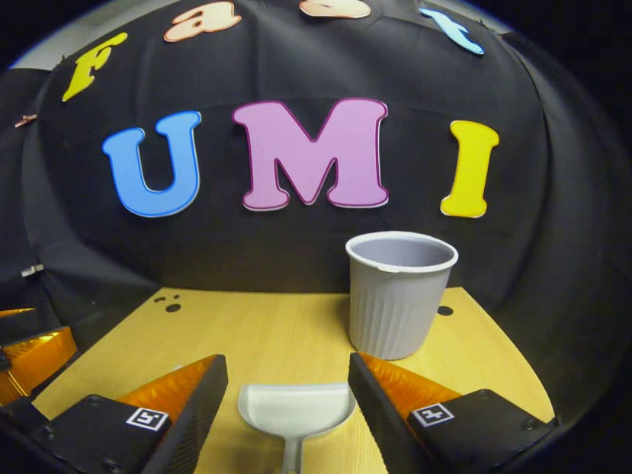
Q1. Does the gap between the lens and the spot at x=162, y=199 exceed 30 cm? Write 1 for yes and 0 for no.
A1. 1

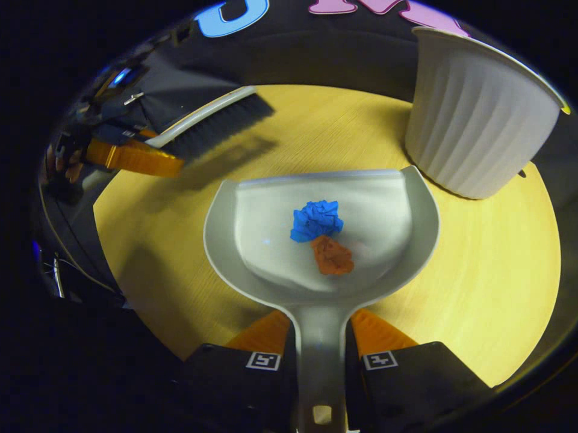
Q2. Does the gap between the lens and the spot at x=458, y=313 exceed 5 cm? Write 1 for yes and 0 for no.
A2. 1

